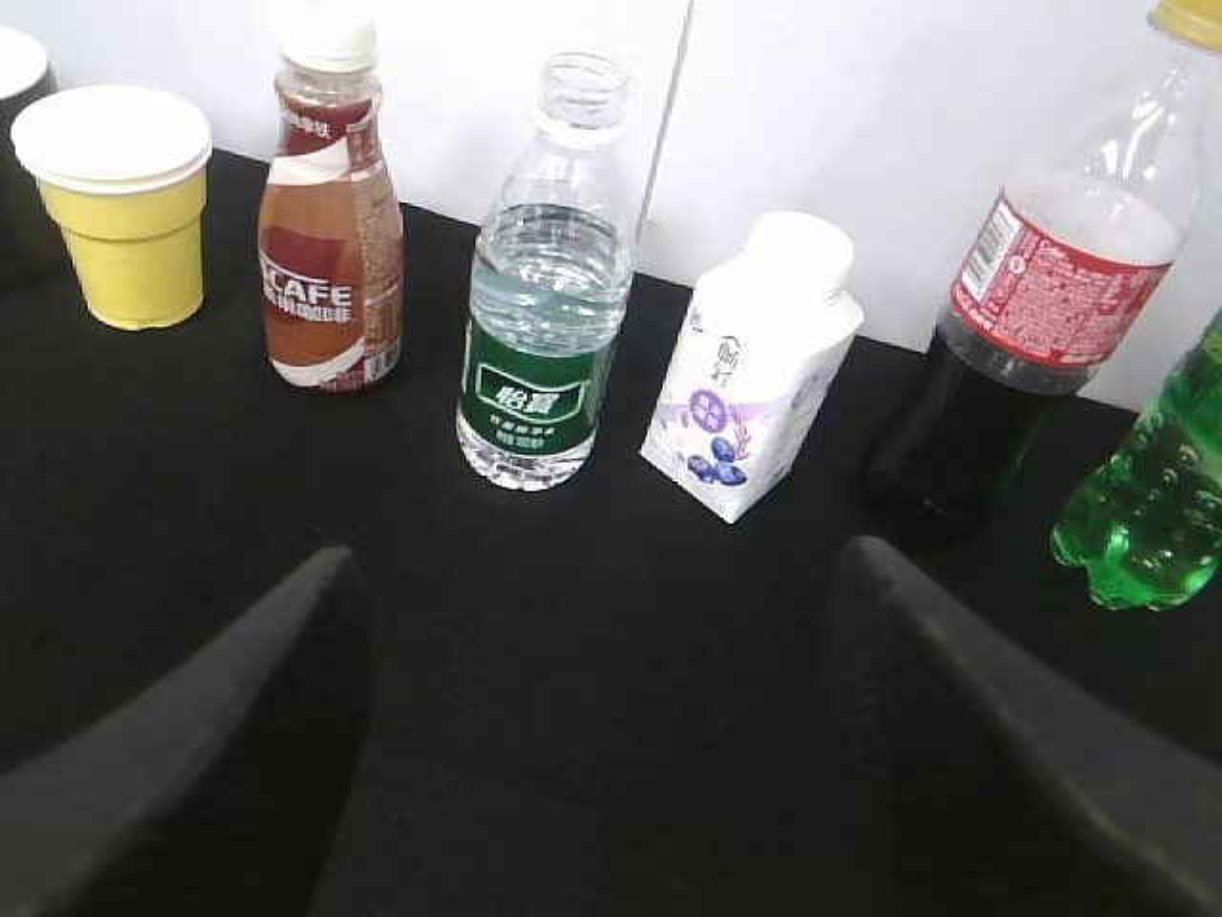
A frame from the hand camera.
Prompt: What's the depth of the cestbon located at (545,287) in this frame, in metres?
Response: 0.325 m

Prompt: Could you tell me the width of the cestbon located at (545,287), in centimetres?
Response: 5.8 cm

